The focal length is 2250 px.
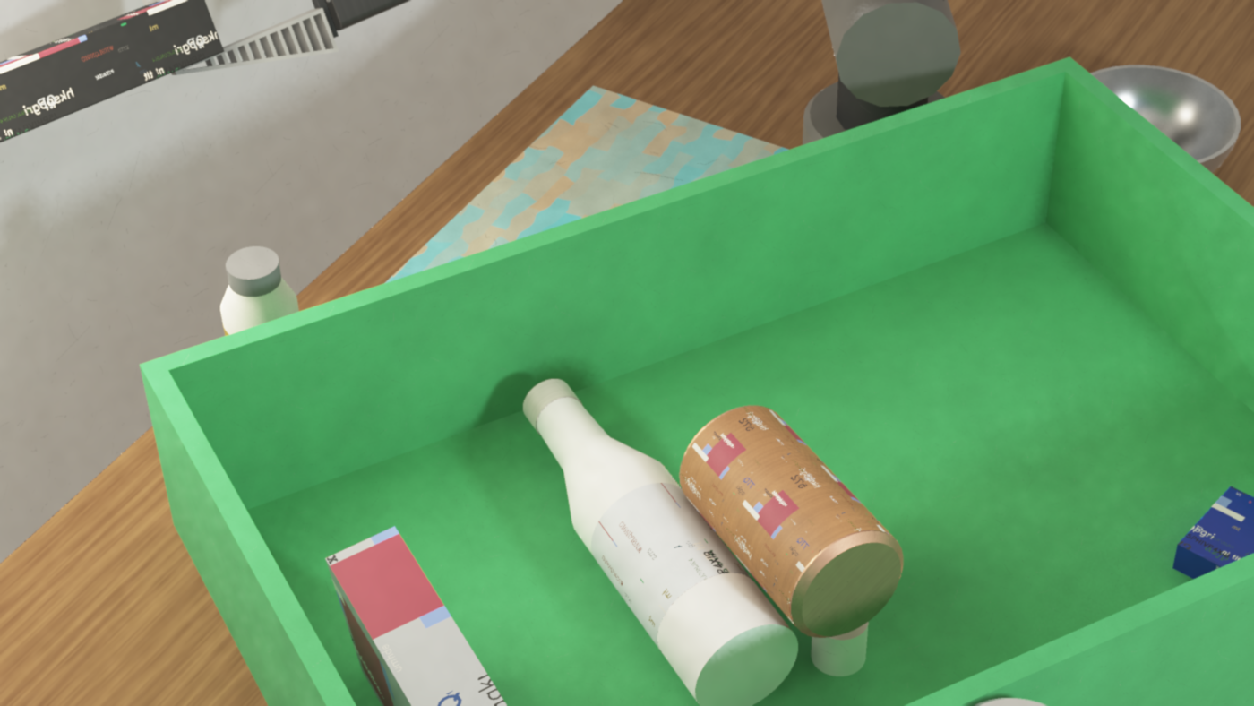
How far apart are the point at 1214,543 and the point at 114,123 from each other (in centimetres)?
79.1

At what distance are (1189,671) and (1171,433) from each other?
249 millimetres

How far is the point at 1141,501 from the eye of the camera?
1267mm

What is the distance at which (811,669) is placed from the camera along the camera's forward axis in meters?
1.18

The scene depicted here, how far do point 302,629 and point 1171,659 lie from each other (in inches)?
16.18

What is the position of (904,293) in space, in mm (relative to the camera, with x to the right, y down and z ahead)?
(173, -37, 1408)

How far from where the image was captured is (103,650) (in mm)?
1200

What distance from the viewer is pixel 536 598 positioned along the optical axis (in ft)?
4.00

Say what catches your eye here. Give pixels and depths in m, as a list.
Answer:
- bottle [665, 559]: 1.160 m

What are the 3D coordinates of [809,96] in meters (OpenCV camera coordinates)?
(0.128, -0.180, 1.578)

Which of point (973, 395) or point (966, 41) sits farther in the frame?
point (966, 41)

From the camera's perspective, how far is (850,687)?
45.98 inches

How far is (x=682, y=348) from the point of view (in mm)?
1367

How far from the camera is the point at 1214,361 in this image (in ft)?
4.40

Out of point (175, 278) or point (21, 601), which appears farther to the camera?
point (175, 278)

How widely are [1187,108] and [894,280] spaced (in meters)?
0.26

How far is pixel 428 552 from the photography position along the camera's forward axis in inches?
49.07

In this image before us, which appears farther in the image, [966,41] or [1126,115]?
[966,41]
